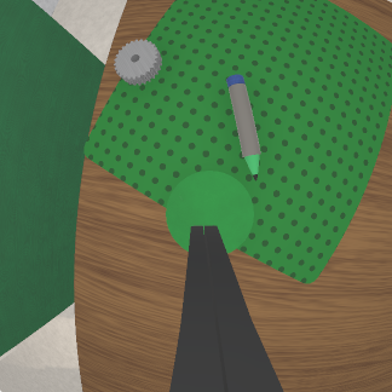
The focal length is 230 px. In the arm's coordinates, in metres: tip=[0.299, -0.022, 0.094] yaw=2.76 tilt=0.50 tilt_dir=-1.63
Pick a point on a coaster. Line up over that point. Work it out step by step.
Coaster: pixel (211, 207)
Spot straight below the gripper: (212, 205)
Offset right in the picture ≈ -0.001 m
Offset up in the picture ≈ -0.003 m
Picture right, in the arm's axes = (cos(yaw), sin(yaw)) = (cos(2.76), sin(2.76)) = (-0.928, 0.372)
Picture up, in the arm's axes = (-sin(yaw), cos(yaw)) = (-0.372, -0.928)
Move = offset right × picture right + offset up × picture up = -0.001 × (-0.928, 0.372) + (-0.003) × (-0.372, -0.928) = (0.002, 0.002) m
Target = tip + move = (0.299, -0.022) + (0.002, 0.002) = (0.301, -0.020) m
Length of the move = √(0.002² + 0.002²) = 0.003 m
Lined up to begin with (within 0.02 m)? 0.003 < 0.02, so yes
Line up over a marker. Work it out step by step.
Marker: pixel (244, 122)
Spot straight below the gripper: (212, 205)
Offset right in the picture ≈ 0.034 m
Offset up in the picture ≈ 0.081 m
Picture right, in the arm's axes = (cos(yaw), sin(yaw)) = (cos(2.76), sin(2.76)) = (-0.928, 0.372)
Picture up, in the arm's axes = (-sin(yaw), cos(yaw)) = (-0.372, -0.928)
Move = offset right × picture right + offset up × picture up = 0.034 × (-0.928, 0.372) + 0.081 × (-0.372, -0.928) = (-0.062, -0.063) m
Target = tip + move = (0.299, -0.022) + (-0.062, -0.063) = (0.237, -0.085) m
Length of the move = √((-0.062)² + (-0.063)²) = 0.088 m
Lined up to begin with (within 0.02 m)? 0.088 ≥ 0.02, so no
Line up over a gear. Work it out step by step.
Gear: pixel (140, 68)
Spot straight below the gripper: (212, 205)
Offset right in the picture ≈ -0.072 m
Offset up in the picture ≈ 0.151 m
Picture right, in the arm's axes = (cos(yaw), sin(yaw)) = (cos(2.76), sin(2.76)) = (-0.928, 0.372)
Picture up, in the arm's axes = (-sin(yaw), cos(yaw)) = (-0.372, -0.928)
Move = offset right × picture right + offset up × picture up = -0.072 × (-0.928, 0.372) + 0.151 × (-0.372, -0.928) = (0.011, -0.167) m
Target = tip + move = (0.299, -0.022) + (0.011, -0.167) = (0.310, -0.189) m
Length of the move = √(0.011² + (-0.167)²) = 0.167 m
Lined up to begin with (within 0.02 m)? 0.167 ≥ 0.02, so no
